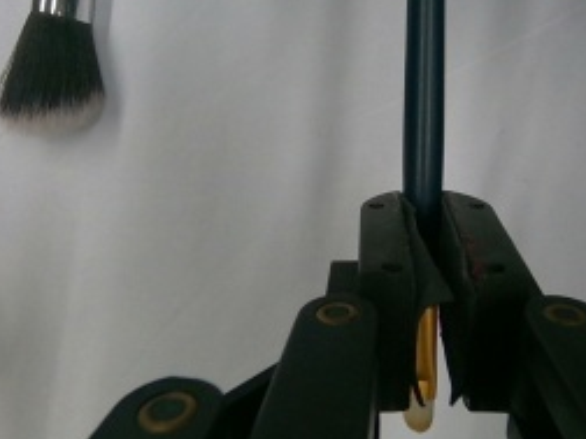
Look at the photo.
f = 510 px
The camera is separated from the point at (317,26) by 15 cm.
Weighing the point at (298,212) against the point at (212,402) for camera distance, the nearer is the point at (212,402).
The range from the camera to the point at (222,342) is 18 cm.
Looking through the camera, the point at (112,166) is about 17 cm away.
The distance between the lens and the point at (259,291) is 17 cm.
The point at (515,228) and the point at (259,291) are 9 cm apart.
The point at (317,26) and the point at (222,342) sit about 11 cm from each other.
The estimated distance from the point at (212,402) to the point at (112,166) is 13 cm.
